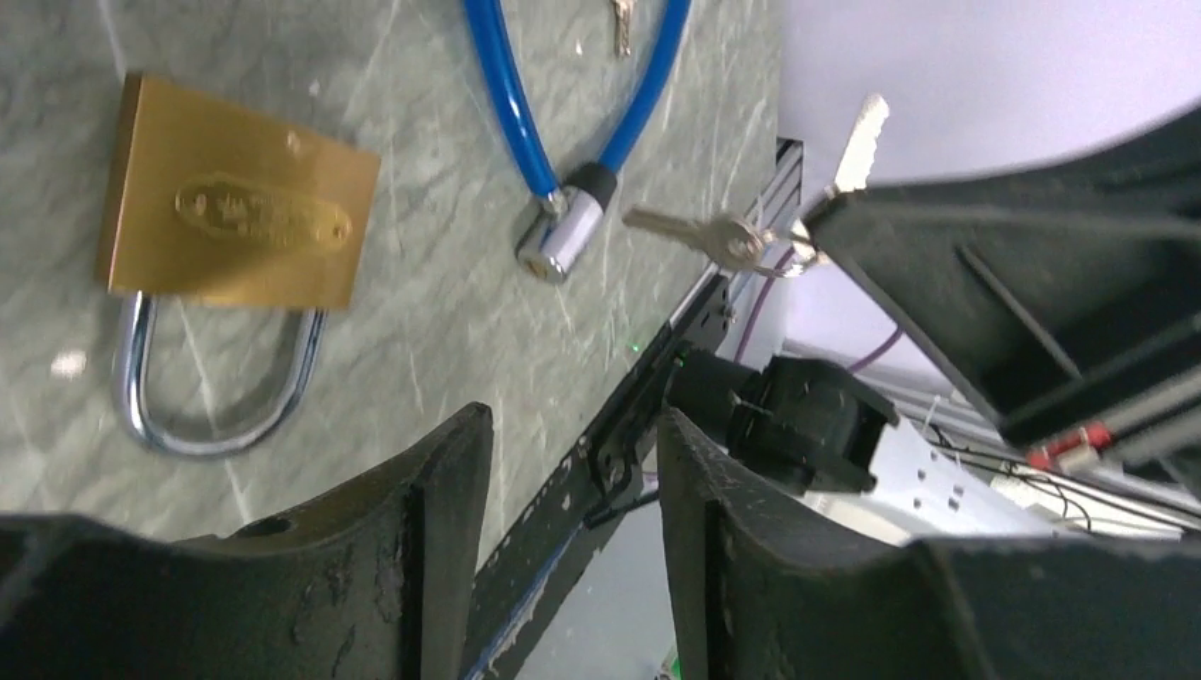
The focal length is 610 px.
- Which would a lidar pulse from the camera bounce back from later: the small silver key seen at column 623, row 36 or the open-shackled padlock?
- the small silver key
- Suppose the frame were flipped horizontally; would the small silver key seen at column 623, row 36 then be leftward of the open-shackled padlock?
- yes
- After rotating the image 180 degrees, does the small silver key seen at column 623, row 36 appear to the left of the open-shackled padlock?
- yes
